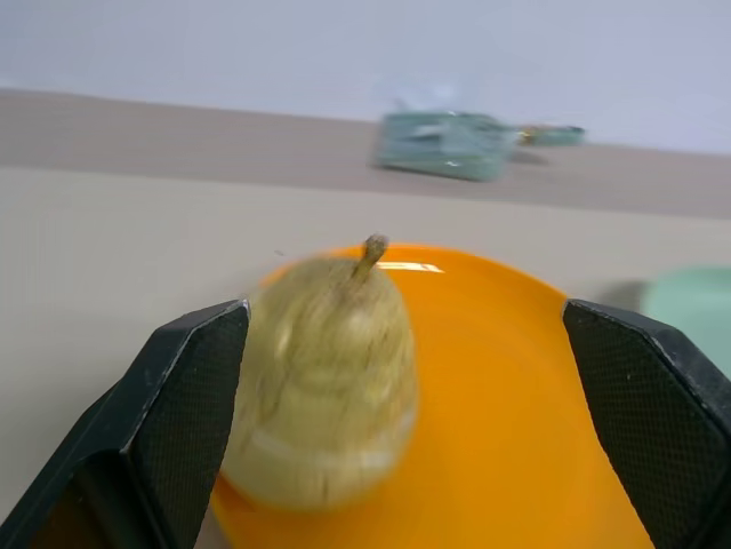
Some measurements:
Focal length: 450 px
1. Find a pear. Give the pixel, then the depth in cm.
<326, 376>, 12cm
